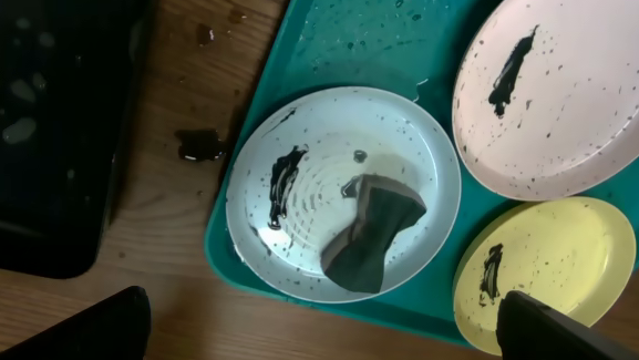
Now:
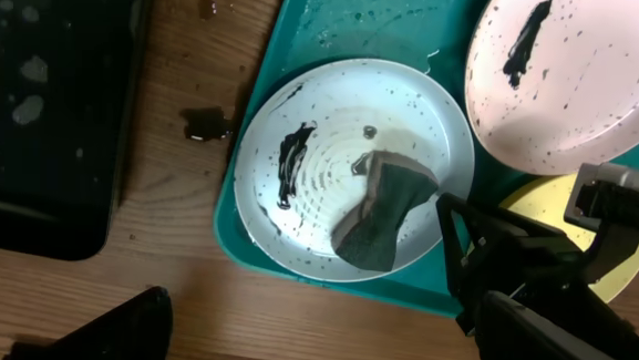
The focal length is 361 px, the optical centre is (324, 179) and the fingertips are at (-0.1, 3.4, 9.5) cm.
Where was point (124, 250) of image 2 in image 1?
[113, 268]
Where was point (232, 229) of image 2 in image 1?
[222, 249]
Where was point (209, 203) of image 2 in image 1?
[200, 222]
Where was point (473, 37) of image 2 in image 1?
[460, 68]
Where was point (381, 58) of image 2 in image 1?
[372, 86]
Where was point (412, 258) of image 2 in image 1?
[400, 280]
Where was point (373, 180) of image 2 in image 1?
[363, 202]
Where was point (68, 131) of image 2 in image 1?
[60, 153]
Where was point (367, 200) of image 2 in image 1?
[357, 222]
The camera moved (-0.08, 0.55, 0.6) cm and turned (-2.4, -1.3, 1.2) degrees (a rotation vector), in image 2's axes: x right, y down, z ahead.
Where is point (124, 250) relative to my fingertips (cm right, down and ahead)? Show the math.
Same point in image 1: (113, 268)
Lens distortion: small
Corrected for the turn = (113, 268) rotated by (2.4, 1.3, -1.2) degrees = (127, 255)
Parallax in y = 255 − 250 = 5 px, too small to triangulate
Estimated depth ≈ 30.4 cm
Right of the camera ≈ -17.0 cm
Down from the camera ≈ 6.1 cm
From the fingertips = (right, down, depth) − fingertips = (-17.0, 6.1, 30.4) − (-0.1, 3.4, 9.5) = (-16.9, 2.7, 20.9) cm
Between the fingers? no
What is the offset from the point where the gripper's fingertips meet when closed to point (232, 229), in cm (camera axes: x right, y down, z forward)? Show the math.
Same point in image 1: (222, 249)
Lens distortion: small
Corrected for the turn = (222, 249) rotated by (2.4, 1.3, -1.2) degrees = (233, 235)
Parallax in y = 235 − 229 = 6 px, too small to triangulate
Estimated depth ≈ 29.5 cm
Right of the camera = (x − centre x) × depth / focal length = (232 − 324) × 29.5 / 361 = -7.5 cm
Down from the camera = (y − centre y) × depth / focal length = (229 − 179) × 29.5 / 361 = 4.1 cm
From the fingertips = (right, down, depth) − fingertips = (-7.5, 4.1, 29.5) − (-0.1, 3.4, 9.5) = (-7.4, 0.7, 20.0) cm
Between the fingers? no
